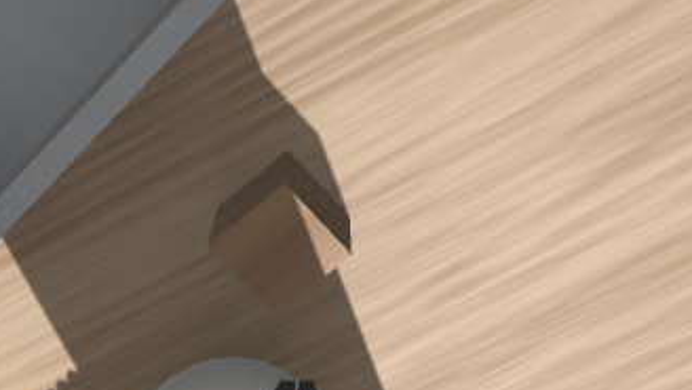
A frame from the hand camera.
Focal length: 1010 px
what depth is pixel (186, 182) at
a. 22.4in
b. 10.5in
b

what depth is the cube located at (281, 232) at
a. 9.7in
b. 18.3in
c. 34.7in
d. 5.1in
a

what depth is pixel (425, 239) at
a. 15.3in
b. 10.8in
b

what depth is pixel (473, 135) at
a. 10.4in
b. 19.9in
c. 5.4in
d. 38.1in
a

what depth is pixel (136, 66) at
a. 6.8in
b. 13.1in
a

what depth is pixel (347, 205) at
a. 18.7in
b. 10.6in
b

